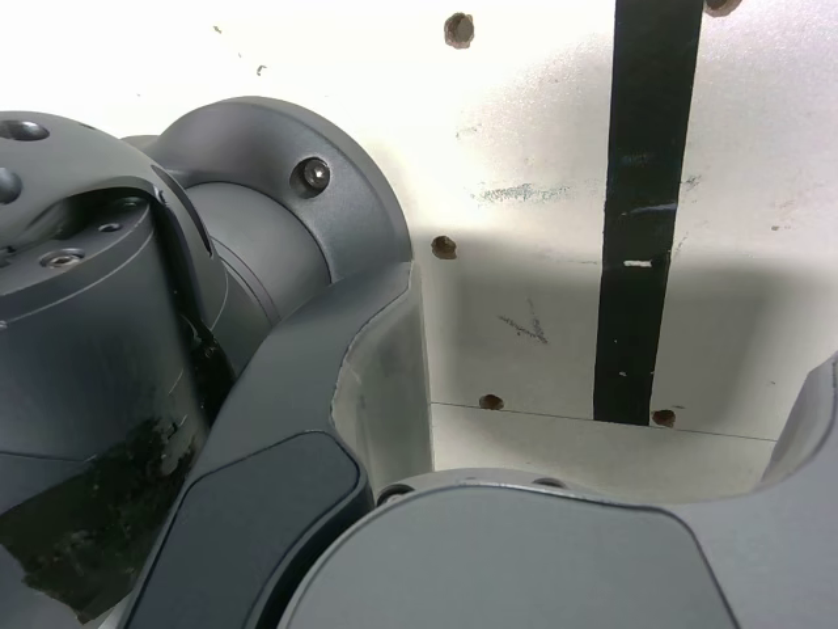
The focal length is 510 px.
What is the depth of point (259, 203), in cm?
15.4
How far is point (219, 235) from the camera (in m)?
0.137
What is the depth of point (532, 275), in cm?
17.3
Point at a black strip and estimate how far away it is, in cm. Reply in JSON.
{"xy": [656, 32], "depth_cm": 12.7}
